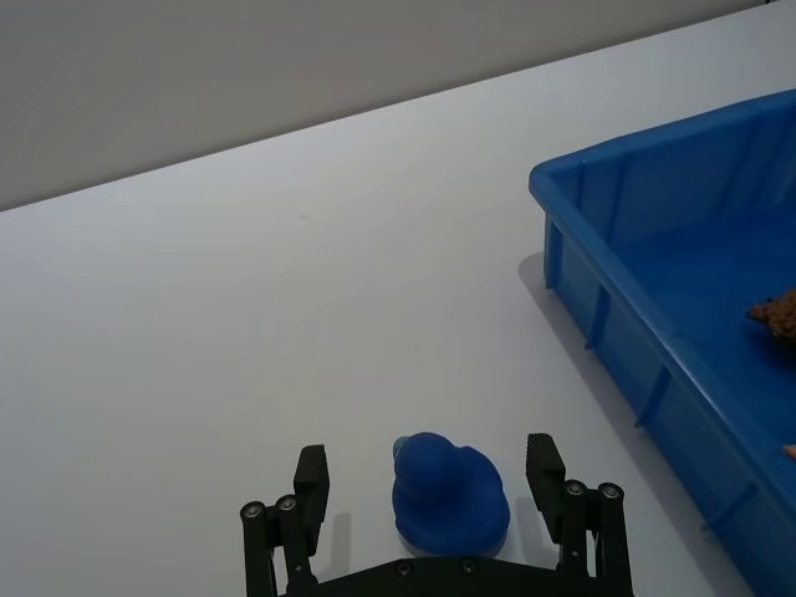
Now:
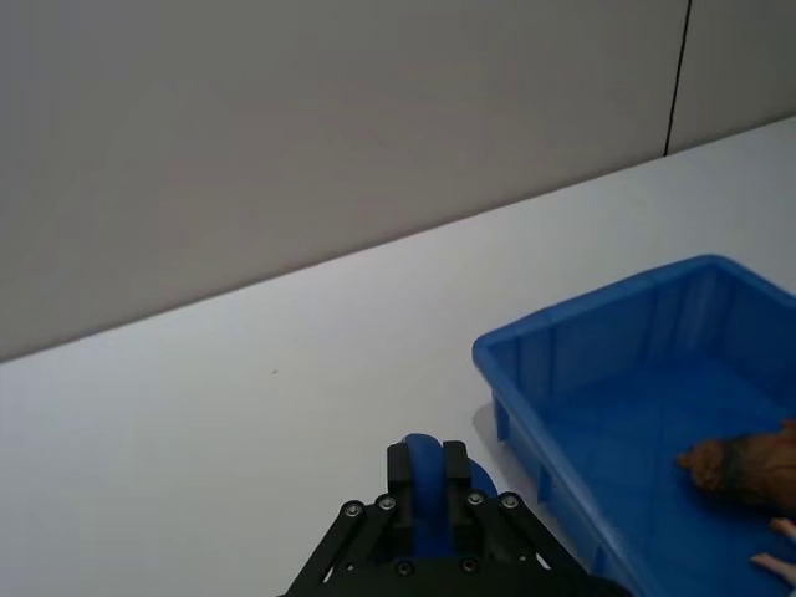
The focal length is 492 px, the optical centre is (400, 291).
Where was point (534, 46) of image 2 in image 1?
out of view
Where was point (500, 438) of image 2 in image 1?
[549, 286]
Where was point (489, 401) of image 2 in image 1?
[538, 249]
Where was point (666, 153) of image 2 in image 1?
[768, 1]
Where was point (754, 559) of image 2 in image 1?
out of view
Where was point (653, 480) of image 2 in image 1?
[719, 333]
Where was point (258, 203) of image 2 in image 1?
[293, 37]
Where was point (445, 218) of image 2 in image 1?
[500, 69]
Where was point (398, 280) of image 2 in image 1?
[444, 131]
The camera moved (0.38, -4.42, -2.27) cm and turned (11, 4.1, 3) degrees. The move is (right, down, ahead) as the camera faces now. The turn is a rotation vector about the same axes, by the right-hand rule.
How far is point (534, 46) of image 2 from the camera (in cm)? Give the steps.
In image 1: out of view, so can't triangulate
Estimated depth ≈ 46.3 cm
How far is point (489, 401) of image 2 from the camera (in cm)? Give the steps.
In image 1: (538, 249)
Lens distortion: small
With the camera's turn undone = (538, 249) rotated by (-11, -4.1, -3) degrees = (501, 338)
Disparity in y = 338 - 401 = -63 px
Pixels from centre = 338 - 291 = 47 px
Depth = (focal length * move down - pixels from centre * move ahead) / disparity = (492 * (-4.42) - 47 * (-2.27)) / (-63) = (-2174.64 - (-106.69)) / (-63) = -2067.95 / (-63) = 32.8 cm
